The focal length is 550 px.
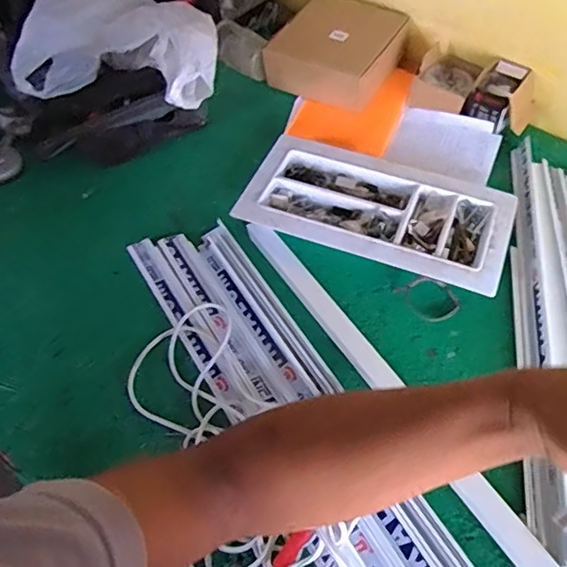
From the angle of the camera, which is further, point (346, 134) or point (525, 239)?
point (346, 134)

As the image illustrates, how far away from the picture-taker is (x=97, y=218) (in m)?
1.06

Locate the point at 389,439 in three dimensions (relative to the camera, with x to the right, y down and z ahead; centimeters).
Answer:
(6.3, 9.2, 31.8)

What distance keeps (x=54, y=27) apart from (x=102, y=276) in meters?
0.47

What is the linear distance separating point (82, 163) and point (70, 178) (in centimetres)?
4.1

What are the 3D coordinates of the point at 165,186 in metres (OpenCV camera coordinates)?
(-0.233, -0.193, 1.092)

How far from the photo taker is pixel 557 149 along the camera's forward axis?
3.744 ft

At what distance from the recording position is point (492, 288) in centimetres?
91.1

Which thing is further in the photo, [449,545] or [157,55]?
[157,55]

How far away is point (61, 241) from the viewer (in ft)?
3.38

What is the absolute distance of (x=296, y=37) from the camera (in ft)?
4.08

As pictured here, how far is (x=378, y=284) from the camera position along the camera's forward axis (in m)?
0.97

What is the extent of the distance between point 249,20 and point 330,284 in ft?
2.62

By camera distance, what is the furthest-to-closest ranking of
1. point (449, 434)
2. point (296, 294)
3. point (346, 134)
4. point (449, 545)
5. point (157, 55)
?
point (346, 134)
point (157, 55)
point (296, 294)
point (449, 545)
point (449, 434)

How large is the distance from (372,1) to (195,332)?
0.89 metres

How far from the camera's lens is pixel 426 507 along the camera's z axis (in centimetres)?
74.9

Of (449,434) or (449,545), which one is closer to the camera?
(449,434)

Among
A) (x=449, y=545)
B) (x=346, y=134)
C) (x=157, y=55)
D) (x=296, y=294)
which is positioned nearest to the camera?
(x=449, y=545)

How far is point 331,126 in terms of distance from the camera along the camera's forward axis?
1.20 m

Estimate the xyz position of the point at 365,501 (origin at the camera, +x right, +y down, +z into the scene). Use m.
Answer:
(0.052, 0.136, 0.337)

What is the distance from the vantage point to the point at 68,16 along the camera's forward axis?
104.0 cm

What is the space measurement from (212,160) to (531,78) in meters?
0.71

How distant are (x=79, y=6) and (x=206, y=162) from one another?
0.36 metres
